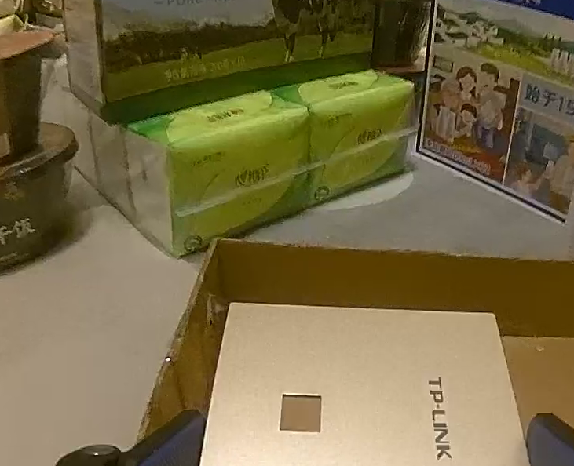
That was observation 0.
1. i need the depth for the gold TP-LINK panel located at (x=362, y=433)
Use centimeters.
roughly 14.1 centimetres
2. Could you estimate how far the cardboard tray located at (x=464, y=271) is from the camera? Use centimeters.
roughly 34.5 centimetres
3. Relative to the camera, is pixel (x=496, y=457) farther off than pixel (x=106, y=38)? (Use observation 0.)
no
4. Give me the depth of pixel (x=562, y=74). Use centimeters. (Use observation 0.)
roughly 45.9 centimetres
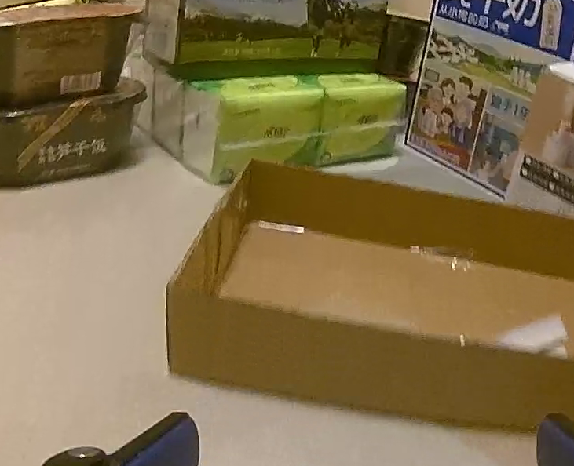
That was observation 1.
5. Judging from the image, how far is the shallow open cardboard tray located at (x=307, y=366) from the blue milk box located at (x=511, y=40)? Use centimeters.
roughly 48.3 centimetres
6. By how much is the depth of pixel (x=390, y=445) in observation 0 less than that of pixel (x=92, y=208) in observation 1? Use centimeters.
40.4 centimetres
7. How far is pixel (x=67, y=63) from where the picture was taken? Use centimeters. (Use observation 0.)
roughly 49.8 centimetres
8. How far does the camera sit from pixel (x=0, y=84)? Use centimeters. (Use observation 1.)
roughly 51.5 centimetres
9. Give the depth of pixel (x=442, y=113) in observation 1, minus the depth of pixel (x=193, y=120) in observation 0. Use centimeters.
28.1 centimetres
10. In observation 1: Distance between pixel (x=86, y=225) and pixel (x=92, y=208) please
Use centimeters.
roughly 3.3 centimetres
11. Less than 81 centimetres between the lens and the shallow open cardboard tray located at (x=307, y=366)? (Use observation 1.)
yes
